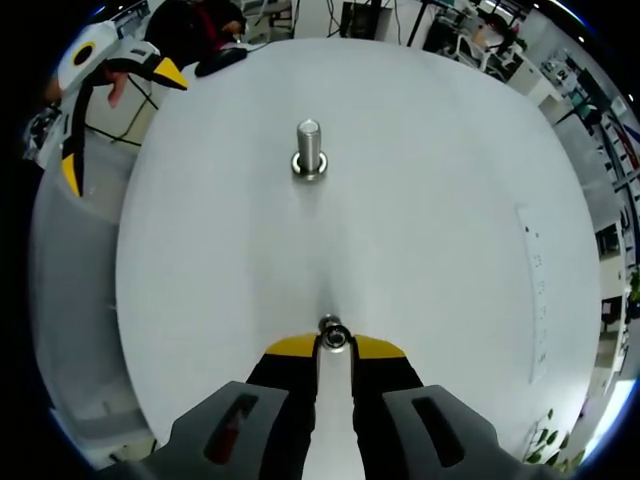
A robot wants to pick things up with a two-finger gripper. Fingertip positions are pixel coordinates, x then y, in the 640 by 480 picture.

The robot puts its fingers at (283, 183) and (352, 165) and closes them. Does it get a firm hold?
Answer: No

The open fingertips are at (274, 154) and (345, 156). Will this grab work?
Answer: Yes

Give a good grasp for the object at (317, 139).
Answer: [[277, 166], [338, 137]]

